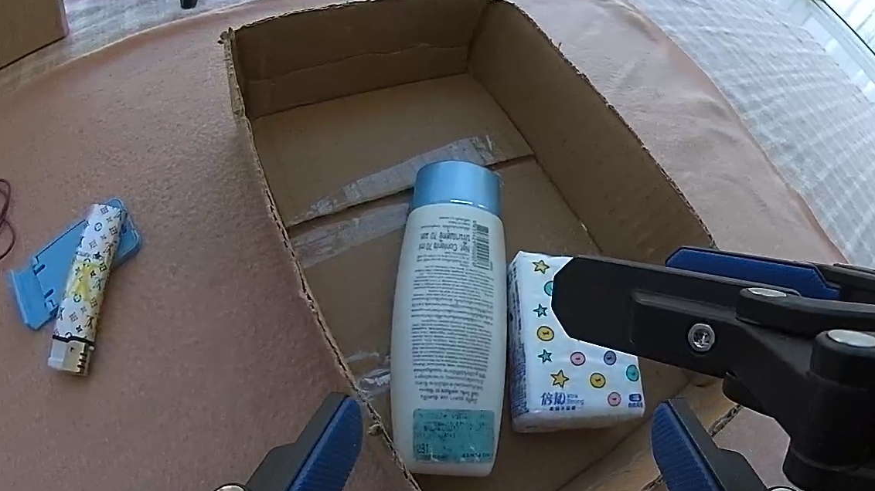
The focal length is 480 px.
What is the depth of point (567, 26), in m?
0.386
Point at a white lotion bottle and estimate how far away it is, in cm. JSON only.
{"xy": [447, 377], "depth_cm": 17.2}
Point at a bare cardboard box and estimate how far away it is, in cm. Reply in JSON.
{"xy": [352, 95], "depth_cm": 25.9}
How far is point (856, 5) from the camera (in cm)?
100.3
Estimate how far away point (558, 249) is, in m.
0.256
